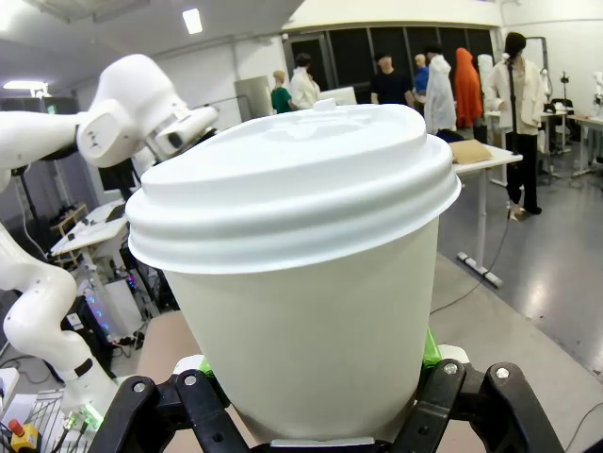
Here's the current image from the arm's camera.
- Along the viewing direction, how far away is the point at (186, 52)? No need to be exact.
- Around 5.4m.
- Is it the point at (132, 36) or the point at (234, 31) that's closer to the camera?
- The point at (132, 36) is the nearer one.
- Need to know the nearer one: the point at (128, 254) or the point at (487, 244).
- It looks like the point at (128, 254) is nearer.
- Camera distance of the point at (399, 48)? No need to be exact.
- Depth: 5.8m.
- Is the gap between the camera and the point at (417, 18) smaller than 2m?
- Nope
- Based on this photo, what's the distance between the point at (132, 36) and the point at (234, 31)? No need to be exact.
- I'd say 2.0m.
